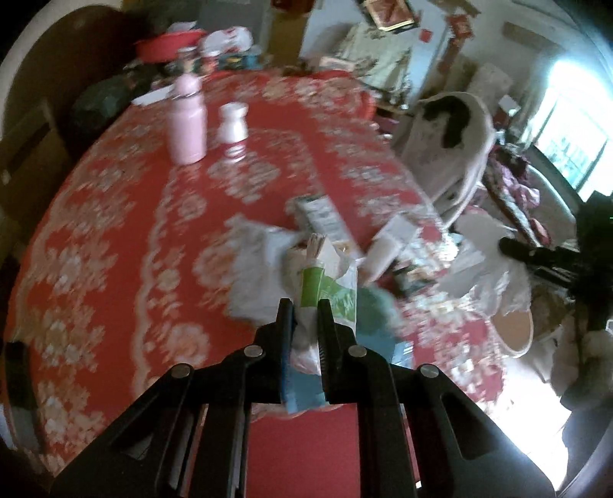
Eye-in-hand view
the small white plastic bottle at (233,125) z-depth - 35 centimetres
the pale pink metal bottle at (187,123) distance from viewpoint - 32 centimetres
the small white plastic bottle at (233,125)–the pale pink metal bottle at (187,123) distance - 8 centimetres
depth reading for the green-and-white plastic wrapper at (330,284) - 13 centimetres
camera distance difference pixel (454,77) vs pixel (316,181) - 177 centimetres
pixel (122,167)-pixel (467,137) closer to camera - Pixel (122,167)
